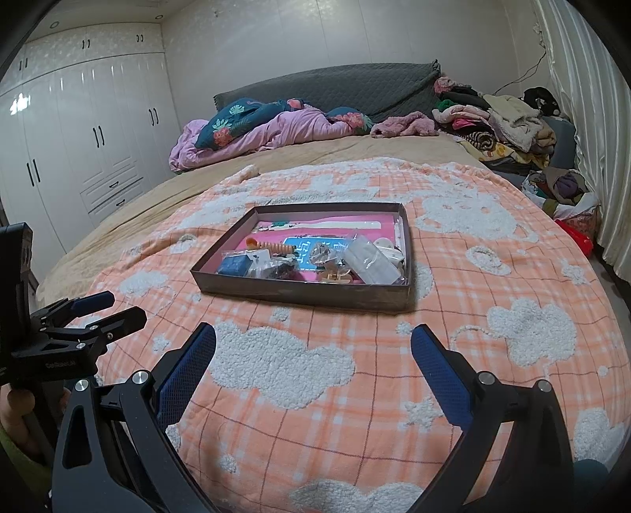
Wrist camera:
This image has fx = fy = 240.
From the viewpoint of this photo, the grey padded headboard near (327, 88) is 172.4cm away.
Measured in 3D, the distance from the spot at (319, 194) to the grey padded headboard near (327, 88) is 174.5cm.
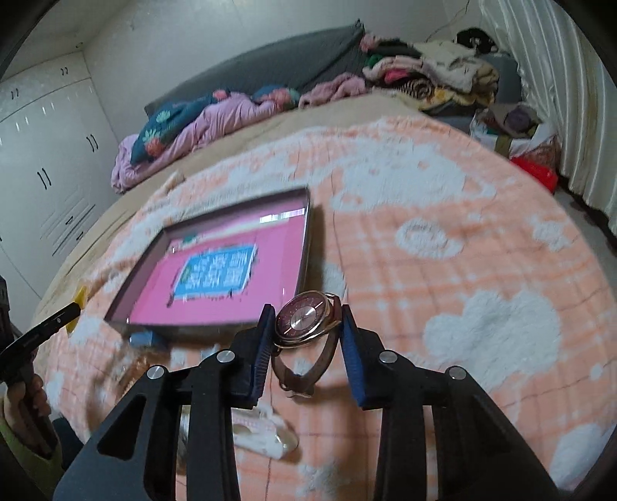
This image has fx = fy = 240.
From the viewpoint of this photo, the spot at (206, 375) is 6.2cm away.
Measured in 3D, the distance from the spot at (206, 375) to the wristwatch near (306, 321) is 5.6cm.
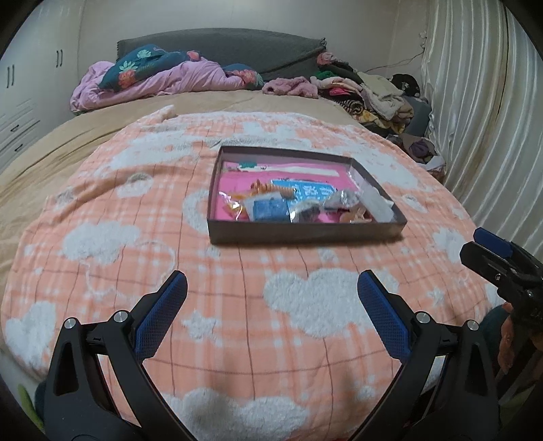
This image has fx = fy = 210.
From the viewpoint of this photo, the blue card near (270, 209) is 24.8cm away.
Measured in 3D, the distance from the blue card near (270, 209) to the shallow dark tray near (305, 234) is 5.7cm.
